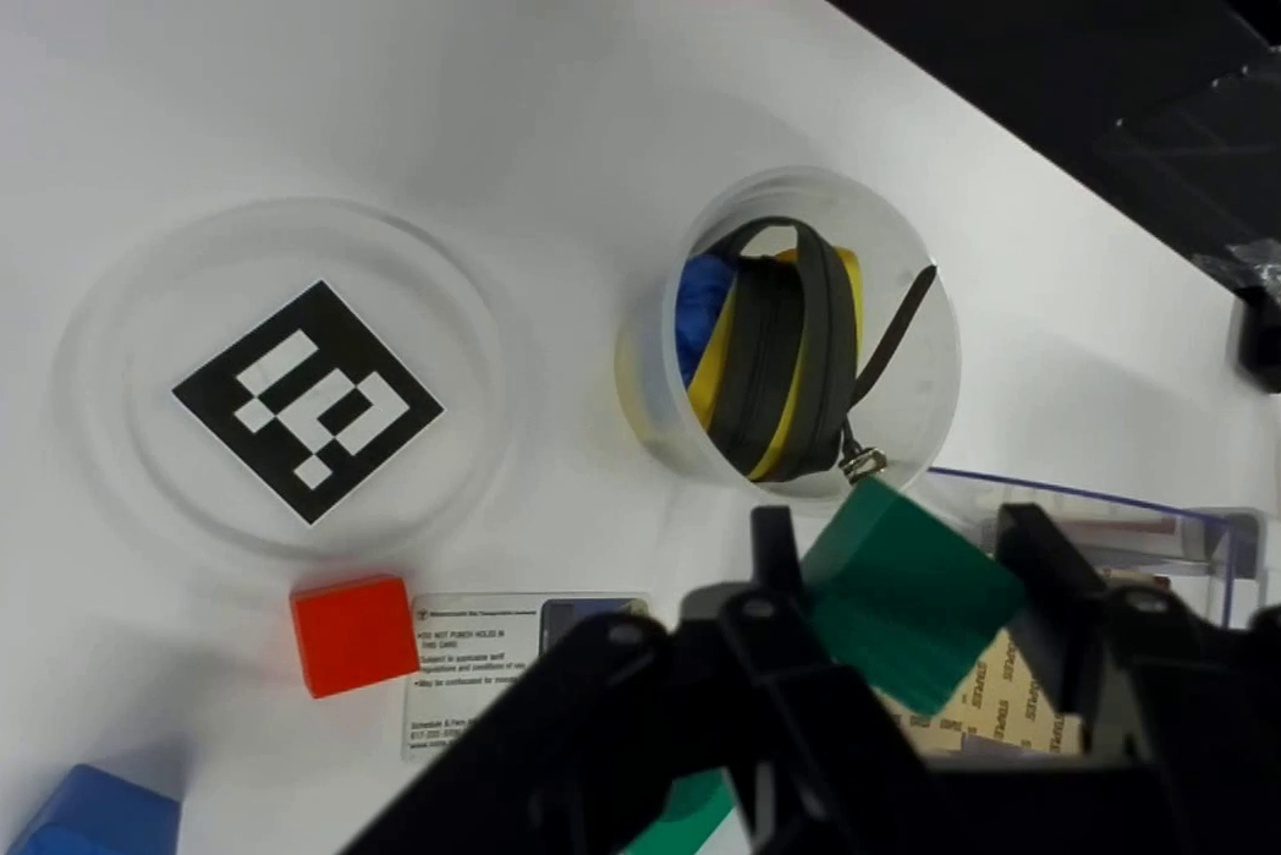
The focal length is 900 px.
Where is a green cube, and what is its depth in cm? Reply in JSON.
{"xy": [914, 599], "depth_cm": 14.9}
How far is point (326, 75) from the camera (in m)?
0.290
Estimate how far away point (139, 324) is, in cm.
25.9
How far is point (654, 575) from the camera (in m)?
0.336
